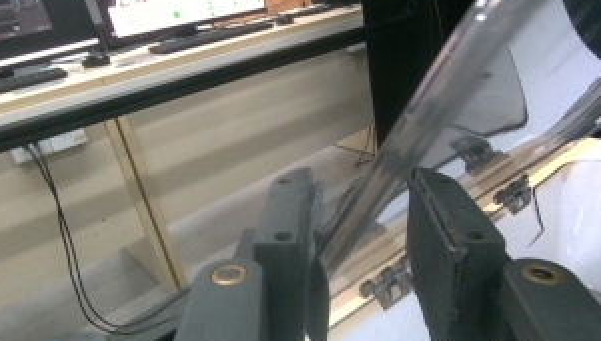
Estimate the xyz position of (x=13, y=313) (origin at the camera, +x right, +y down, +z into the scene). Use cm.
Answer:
(-99.0, 49.5, 152.3)

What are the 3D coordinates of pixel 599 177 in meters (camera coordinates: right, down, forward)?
(0.183, 0.004, 0.256)

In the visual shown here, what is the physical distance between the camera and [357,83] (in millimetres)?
1746

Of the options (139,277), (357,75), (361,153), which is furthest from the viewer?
(361,153)

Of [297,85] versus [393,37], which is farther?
[297,85]

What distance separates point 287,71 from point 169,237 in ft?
2.256

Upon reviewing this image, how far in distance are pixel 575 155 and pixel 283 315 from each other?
255 millimetres

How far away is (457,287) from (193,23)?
5.457 ft

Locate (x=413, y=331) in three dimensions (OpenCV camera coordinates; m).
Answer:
(0.055, 0.079, 0.208)

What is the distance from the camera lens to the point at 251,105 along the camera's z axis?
1479 millimetres

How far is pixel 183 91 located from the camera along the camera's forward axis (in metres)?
0.941

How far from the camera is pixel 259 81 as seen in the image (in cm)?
147.2

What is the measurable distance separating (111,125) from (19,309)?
2.713ft

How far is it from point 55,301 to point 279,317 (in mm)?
1755

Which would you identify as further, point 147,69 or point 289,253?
point 147,69

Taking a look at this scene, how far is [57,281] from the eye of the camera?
4.000 ft

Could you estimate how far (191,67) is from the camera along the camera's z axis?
106.3cm

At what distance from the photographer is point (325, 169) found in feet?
6.826

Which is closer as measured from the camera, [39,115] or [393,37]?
[39,115]

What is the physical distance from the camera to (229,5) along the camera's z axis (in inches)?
64.59

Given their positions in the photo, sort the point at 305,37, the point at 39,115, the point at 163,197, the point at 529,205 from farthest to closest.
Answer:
the point at 163,197, the point at 305,37, the point at 39,115, the point at 529,205

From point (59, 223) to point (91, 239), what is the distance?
10.2cm

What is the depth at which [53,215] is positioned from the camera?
1.169 metres
